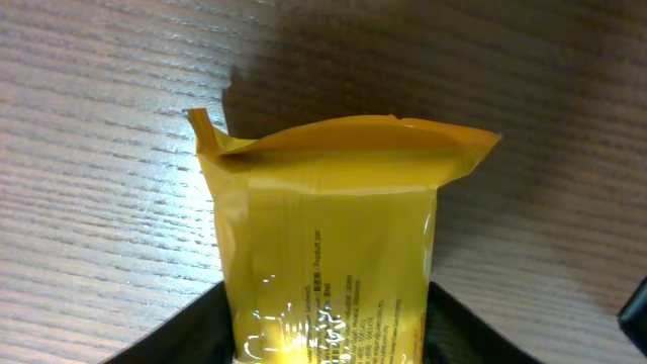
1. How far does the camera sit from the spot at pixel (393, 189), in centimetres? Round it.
Its depth is about 7 cm.
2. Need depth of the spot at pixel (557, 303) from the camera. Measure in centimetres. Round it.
Around 11 cm.
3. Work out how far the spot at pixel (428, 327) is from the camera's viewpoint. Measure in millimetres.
Approximately 83 mm.
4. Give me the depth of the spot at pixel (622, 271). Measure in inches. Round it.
Estimated at 4 in.
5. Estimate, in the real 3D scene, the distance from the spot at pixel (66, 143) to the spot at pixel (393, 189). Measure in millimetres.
~87 mm
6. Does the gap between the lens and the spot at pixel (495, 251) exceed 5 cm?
yes
